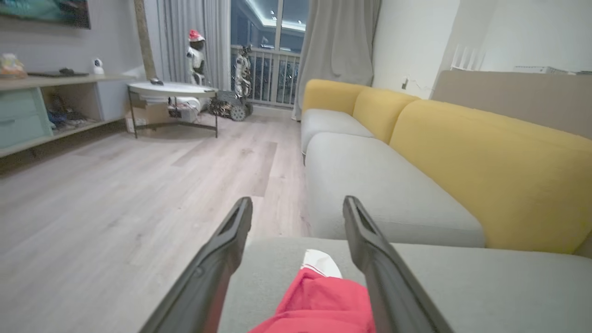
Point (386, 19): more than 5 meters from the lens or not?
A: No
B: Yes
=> A: No
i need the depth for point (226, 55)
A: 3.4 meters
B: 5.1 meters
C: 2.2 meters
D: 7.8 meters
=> A: 3.4 meters
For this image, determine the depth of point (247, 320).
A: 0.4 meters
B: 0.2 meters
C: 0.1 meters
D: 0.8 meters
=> A: 0.4 meters
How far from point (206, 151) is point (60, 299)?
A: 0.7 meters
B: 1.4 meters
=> B: 1.4 meters
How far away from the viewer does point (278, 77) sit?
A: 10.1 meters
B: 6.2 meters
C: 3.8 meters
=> C: 3.8 meters
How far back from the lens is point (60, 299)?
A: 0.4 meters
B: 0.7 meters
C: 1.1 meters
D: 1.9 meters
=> B: 0.7 meters
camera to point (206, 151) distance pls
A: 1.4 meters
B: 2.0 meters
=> B: 2.0 meters
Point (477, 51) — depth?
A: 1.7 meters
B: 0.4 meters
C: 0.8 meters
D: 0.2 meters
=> A: 1.7 meters
